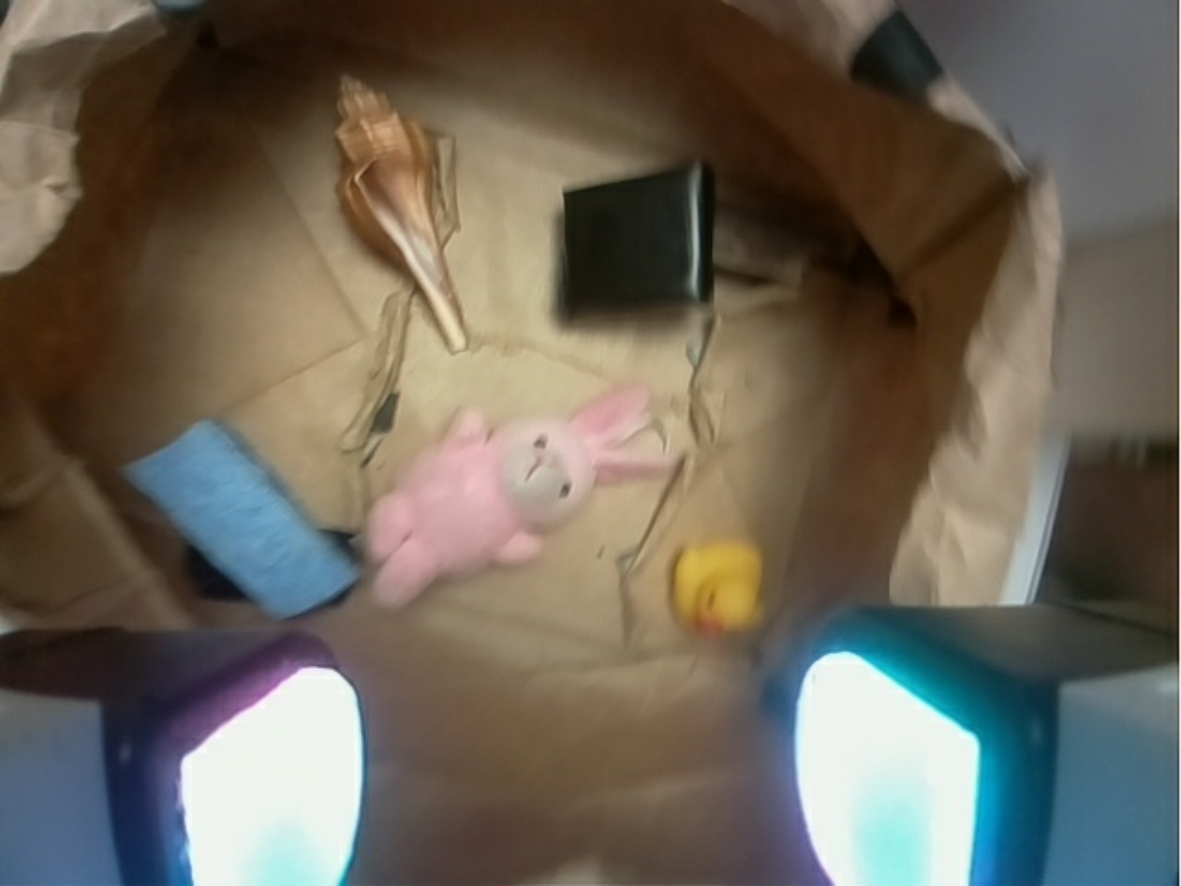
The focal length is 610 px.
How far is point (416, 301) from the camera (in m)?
0.207
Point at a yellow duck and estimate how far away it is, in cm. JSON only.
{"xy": [715, 576], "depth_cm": 20.9}
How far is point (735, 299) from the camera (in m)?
0.212
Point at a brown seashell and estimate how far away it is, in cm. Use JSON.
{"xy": [388, 183], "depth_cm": 18.4}
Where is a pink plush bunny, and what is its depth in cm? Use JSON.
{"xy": [473, 502], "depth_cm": 18.5}
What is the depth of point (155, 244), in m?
0.193
